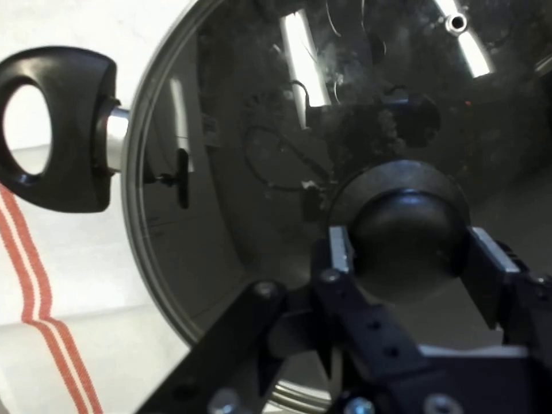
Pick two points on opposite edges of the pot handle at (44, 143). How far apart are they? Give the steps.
Real size ≈ 8.3 cm
Endpoints: (33, 204), (63, 46)
Size in the image = √((63 − 33)² + (204 − 46)²) = 161 px
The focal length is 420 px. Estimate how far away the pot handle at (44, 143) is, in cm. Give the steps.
Distance = focal length × real size ÷ size in the image = 420 × 8.3 ÷ 161 = 21.7 cm
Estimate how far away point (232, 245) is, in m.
0.221
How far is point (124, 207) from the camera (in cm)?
21.2
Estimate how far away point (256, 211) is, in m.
0.215
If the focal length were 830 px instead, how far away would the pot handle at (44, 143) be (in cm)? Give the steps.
Distance = focal length × real size ÷ size in the image = 830 × 8.3 ÷ 161 = 42.8 cm
